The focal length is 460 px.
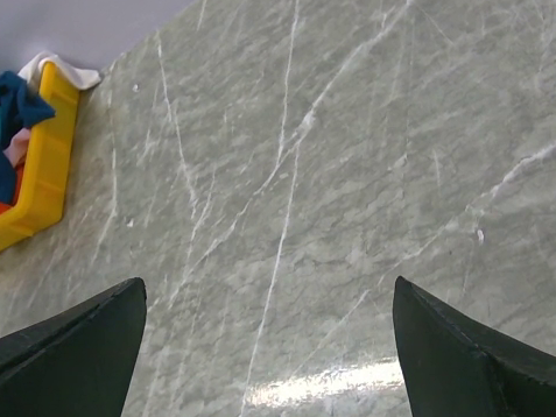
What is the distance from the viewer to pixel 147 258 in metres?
0.472

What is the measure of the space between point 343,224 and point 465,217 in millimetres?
91

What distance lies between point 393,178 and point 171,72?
346 millimetres

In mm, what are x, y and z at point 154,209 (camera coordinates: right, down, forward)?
(-133, 1, 494)

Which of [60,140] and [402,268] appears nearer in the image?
[402,268]

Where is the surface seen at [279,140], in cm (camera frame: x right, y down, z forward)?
(0.1, -6.2, 42.6)

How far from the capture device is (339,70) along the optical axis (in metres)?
0.415

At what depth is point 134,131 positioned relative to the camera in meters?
0.573

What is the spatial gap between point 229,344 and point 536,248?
23.8 cm

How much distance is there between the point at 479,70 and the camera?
1.100 ft

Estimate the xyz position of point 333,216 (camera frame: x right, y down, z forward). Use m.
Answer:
(0.044, 0.006, 0.361)

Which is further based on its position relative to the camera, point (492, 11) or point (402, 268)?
point (492, 11)

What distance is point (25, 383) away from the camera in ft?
0.265

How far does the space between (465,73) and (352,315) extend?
0.645 ft

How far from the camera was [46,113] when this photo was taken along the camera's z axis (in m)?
0.588

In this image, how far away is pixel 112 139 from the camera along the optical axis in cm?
59.7

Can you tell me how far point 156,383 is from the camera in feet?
1.319

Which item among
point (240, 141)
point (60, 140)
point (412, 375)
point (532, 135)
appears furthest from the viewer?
point (60, 140)

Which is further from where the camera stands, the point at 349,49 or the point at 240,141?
the point at 240,141

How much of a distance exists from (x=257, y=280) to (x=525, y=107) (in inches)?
9.26

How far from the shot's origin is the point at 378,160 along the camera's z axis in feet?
1.170

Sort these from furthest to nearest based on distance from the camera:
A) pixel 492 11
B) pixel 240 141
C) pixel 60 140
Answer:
pixel 60 140 → pixel 240 141 → pixel 492 11

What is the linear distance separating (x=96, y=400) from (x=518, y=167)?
282 mm
